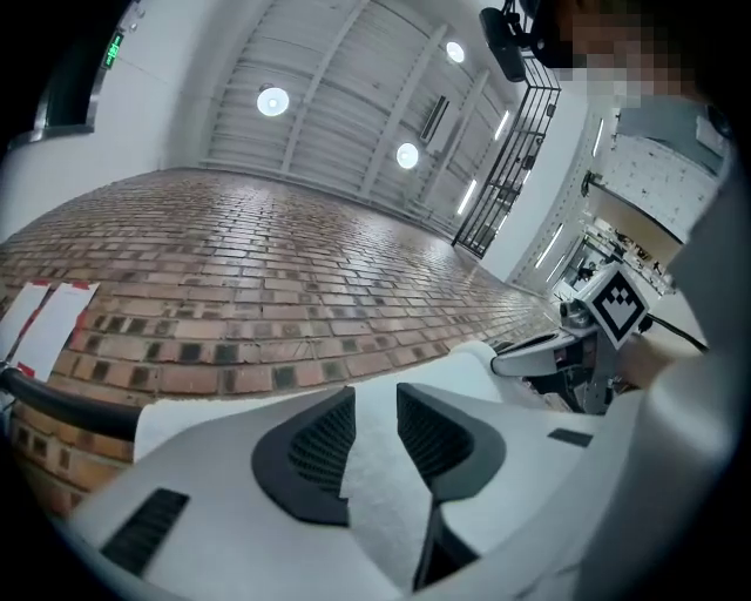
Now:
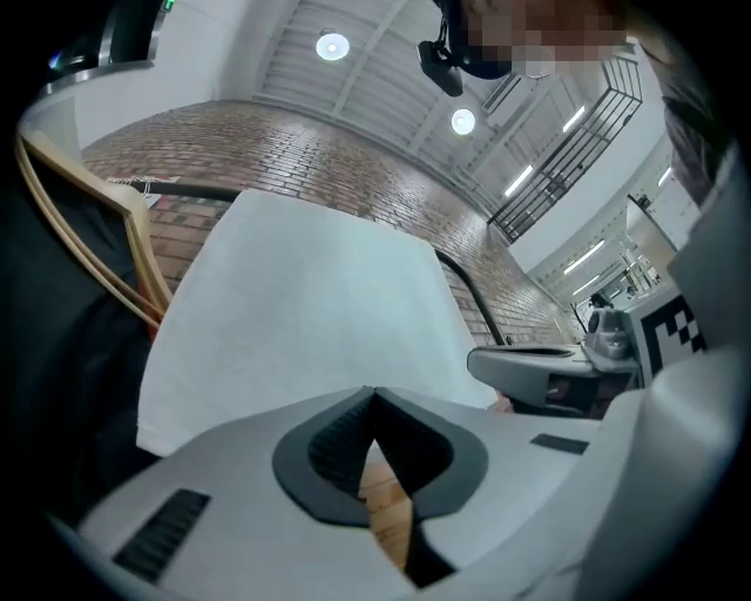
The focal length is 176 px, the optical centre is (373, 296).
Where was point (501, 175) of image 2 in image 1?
[449, 196]
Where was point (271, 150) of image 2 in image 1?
[219, 222]
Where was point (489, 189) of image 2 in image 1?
[443, 213]
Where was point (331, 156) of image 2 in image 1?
[291, 218]
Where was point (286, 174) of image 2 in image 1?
[241, 253]
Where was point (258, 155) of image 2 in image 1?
[203, 231]
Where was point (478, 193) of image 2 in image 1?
[433, 219]
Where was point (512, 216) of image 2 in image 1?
[473, 232]
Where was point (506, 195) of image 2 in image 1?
[459, 214]
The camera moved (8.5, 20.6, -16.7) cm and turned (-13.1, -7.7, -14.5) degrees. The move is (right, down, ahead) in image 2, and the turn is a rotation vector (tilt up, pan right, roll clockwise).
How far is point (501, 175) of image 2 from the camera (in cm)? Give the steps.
Match in image 1: (449, 196)
Lens distortion: too large to triangulate
Depth by eye ≈ 394.3 cm
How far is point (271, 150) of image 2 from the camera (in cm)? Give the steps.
Match in image 1: (219, 222)
Lens distortion: too large to triangulate
Depth by eye ≈ 78.9 cm
